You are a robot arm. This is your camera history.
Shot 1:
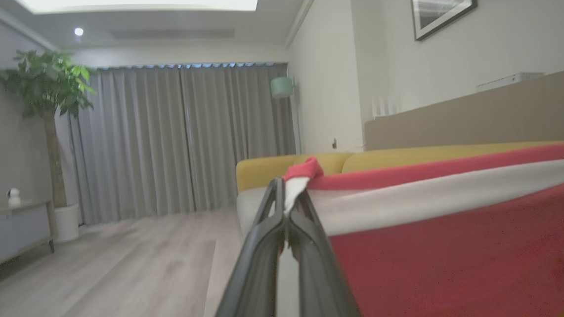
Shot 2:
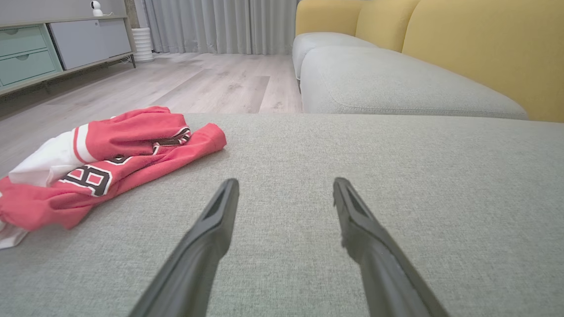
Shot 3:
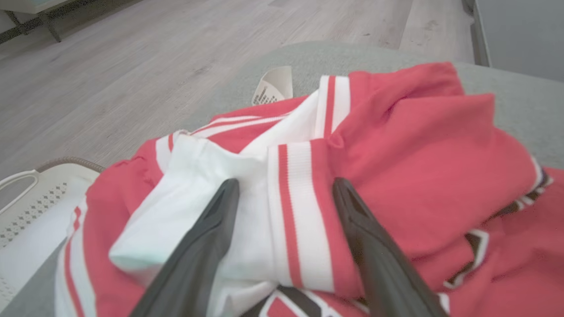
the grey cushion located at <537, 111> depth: 0.19 m
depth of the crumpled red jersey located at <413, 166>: 0.11 m
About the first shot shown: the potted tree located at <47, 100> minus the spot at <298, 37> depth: -0.73 m
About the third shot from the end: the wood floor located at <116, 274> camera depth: 1.60 m
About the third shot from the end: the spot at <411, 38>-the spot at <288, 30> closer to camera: the spot at <411, 38>
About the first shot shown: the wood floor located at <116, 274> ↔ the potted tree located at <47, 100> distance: 1.99 m
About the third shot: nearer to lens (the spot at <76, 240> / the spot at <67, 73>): the spot at <76, 240>
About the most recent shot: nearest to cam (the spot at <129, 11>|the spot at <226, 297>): the spot at <226, 297>
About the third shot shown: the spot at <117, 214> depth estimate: 0.12 m
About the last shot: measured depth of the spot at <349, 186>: 0.10 m
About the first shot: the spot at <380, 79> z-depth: 1.84 m
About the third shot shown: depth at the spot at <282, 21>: 1.25 m
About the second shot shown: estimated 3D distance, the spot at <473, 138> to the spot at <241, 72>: 2.41 m
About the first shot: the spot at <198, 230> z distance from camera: 2.45 m
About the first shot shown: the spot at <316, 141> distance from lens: 2.83 m
